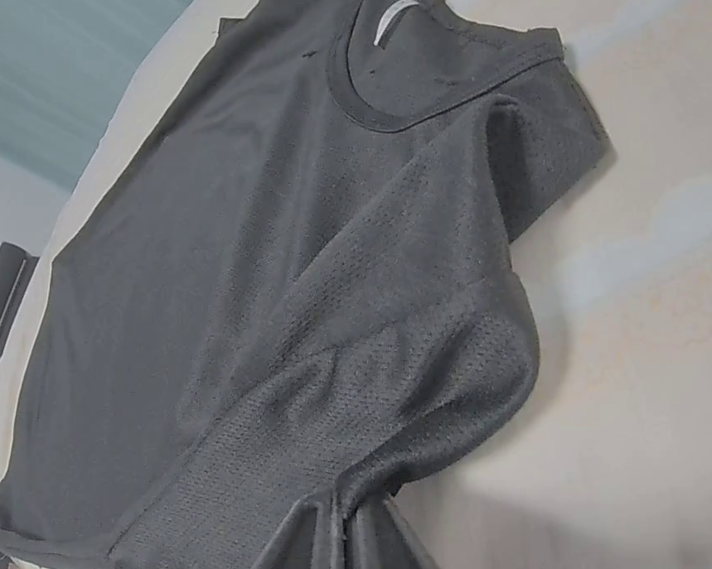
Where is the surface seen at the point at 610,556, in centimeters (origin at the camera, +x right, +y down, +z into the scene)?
(5.0, 5.3, 7.0)

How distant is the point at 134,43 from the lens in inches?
60.27

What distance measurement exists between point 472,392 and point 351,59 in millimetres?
180

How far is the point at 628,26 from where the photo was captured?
112mm

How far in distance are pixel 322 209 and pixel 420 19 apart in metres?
0.103

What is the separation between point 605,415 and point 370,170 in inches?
4.40

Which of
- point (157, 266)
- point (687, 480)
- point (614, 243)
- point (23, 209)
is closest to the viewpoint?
point (687, 480)

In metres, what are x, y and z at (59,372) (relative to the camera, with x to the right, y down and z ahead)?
(-0.276, 0.084, 0.347)

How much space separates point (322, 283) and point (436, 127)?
0.219 feet

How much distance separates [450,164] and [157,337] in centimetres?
19.4

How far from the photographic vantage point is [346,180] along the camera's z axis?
6.36 inches

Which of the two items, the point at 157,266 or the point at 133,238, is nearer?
the point at 157,266

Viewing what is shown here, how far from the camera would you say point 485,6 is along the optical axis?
0.532 ft

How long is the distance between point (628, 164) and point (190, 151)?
0.323 metres

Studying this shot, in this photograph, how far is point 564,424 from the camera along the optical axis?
88mm

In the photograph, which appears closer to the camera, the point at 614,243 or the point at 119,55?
the point at 614,243

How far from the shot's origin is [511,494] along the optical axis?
8.9 cm

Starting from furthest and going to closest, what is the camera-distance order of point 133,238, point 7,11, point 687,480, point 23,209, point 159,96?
point 23,209, point 7,11, point 159,96, point 133,238, point 687,480

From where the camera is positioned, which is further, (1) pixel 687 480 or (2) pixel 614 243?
(2) pixel 614 243

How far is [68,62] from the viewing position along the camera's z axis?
1.573 metres

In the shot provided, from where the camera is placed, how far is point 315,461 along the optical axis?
0.109 metres

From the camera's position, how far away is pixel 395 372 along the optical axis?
10.5cm

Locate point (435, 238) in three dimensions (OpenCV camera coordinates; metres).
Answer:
(0.021, -0.012, 0.111)
